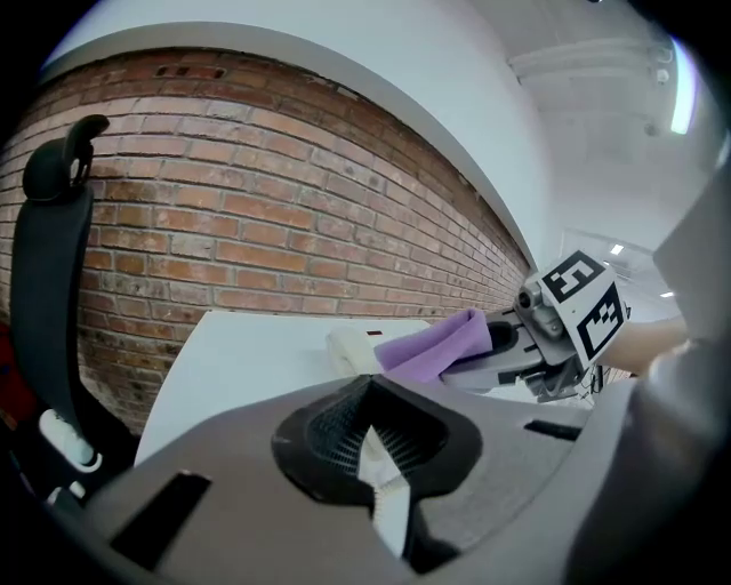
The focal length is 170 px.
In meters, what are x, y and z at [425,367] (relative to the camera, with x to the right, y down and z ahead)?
(0.055, 0.072, 0.151)

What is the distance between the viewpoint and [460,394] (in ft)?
0.226

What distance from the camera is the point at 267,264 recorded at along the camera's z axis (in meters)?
0.411

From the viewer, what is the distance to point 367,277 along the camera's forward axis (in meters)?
0.579

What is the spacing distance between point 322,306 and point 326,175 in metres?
0.385

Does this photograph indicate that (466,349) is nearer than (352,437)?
No

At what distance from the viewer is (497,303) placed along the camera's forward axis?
136.4 centimetres

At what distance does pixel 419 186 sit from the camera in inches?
22.57

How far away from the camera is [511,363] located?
0.121m

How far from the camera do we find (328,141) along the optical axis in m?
0.380

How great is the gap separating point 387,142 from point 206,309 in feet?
2.404

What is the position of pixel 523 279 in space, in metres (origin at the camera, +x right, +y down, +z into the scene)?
(2.007, -0.157, 1.765)

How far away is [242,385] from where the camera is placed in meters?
0.212

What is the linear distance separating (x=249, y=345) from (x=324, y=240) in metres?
0.328

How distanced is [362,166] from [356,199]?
0.106 metres

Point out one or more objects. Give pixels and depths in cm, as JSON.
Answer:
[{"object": "table", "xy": [227, 354], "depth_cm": 25.7}, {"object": "desk phone", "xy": [346, 342], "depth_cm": 26.5}]

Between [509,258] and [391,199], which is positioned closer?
[391,199]

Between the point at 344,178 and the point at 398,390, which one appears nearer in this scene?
the point at 398,390
